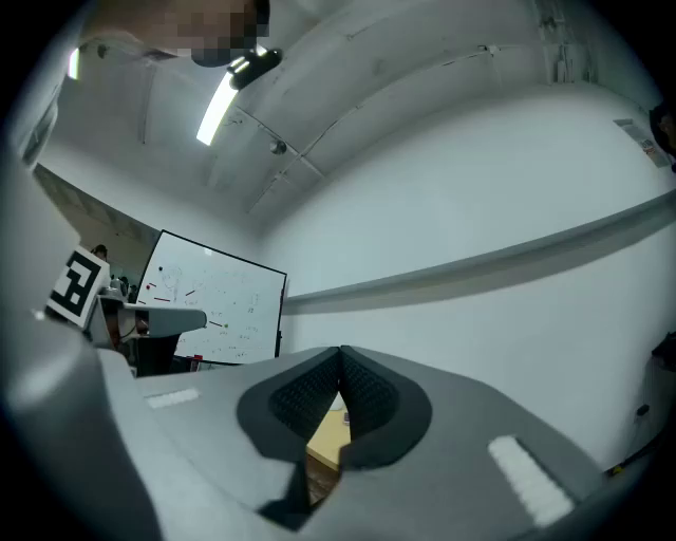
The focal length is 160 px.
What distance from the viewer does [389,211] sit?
1.04 metres

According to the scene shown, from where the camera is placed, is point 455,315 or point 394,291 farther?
point 394,291

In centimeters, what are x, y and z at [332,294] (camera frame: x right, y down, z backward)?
(-6.9, 22.2, -129.0)

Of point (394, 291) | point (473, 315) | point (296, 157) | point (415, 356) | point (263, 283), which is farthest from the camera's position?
point (296, 157)

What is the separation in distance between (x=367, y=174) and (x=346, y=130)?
1.942 ft

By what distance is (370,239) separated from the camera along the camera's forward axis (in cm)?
106.5

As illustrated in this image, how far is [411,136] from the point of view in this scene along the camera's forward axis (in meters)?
1.13

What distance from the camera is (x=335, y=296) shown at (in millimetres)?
1300

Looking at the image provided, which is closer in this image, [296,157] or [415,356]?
[415,356]

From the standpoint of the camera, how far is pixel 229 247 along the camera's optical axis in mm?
2243

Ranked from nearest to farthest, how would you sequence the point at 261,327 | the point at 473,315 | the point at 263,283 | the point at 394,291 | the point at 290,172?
the point at 473,315, the point at 394,291, the point at 261,327, the point at 263,283, the point at 290,172

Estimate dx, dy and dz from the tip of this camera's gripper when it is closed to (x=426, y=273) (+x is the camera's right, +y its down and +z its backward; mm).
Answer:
(481, -20, -712)

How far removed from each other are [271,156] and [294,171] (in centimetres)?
40.9

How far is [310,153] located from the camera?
5.266 ft

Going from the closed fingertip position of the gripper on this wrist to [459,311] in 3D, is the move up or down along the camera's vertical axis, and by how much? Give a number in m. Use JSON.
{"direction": "down", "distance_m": 0.176}

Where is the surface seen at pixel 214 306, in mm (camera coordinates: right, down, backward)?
(-959, 303, -1011)

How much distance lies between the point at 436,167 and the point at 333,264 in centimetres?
102.8

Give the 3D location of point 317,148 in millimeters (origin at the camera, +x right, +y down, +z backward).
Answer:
(-263, -1346, -1546)

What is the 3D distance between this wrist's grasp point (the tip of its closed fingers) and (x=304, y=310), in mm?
1474

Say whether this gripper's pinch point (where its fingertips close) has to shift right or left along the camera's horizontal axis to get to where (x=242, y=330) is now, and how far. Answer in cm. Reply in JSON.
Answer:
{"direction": "left", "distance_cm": 77.7}

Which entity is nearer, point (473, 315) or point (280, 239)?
point (473, 315)

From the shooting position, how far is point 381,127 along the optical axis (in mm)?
1285

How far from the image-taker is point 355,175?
57.38 inches

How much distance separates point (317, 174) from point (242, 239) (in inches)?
64.67

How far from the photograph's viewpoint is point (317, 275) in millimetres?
1299

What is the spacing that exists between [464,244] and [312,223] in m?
1.39

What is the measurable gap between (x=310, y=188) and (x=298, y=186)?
169 millimetres
